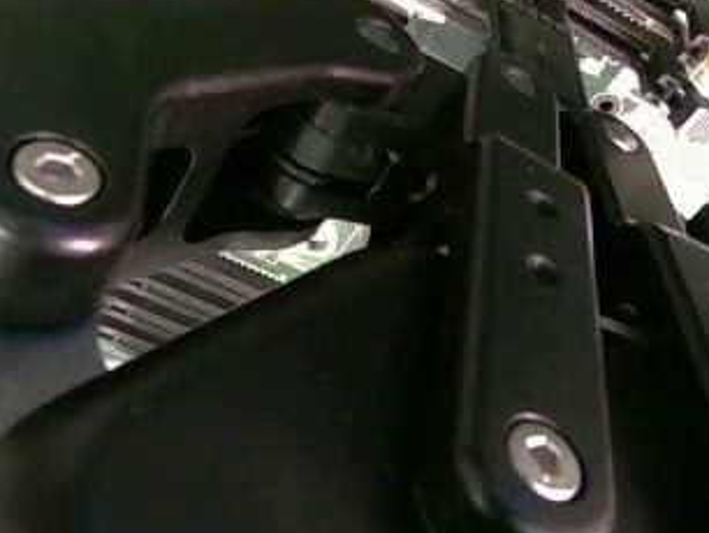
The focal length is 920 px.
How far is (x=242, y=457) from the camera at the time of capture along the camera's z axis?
6.8 cm

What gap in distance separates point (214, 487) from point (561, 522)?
25 mm

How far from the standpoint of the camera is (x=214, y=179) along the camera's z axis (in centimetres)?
11.4

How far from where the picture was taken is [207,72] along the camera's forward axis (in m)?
0.096

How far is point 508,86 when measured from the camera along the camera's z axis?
0.121m

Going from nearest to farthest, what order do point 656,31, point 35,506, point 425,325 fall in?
point 35,506, point 425,325, point 656,31

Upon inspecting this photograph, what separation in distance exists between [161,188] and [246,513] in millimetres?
47

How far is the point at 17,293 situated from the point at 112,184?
0.038 feet

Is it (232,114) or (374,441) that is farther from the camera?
(232,114)

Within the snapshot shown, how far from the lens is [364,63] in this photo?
11.2 centimetres

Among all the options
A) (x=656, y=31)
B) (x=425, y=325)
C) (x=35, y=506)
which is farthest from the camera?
(x=656, y=31)

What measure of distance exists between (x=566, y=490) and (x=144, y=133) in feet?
0.159

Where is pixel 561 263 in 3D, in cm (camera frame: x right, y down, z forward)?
(2.1, 0.0, 9.1)

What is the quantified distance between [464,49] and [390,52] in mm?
29

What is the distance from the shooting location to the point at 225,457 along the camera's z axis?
0.067 meters

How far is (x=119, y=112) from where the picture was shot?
86 mm

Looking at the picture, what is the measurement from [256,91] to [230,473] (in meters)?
0.048

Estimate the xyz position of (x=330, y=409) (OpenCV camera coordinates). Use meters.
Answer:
(-0.002, 0.011, 0.075)

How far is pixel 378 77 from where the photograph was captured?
4.43 inches

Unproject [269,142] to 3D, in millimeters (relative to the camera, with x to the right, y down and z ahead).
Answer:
(-10, -15, 114)

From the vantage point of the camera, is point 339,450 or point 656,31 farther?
point 656,31

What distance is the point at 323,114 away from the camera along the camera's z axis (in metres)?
0.112

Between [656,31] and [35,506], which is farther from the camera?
[656,31]
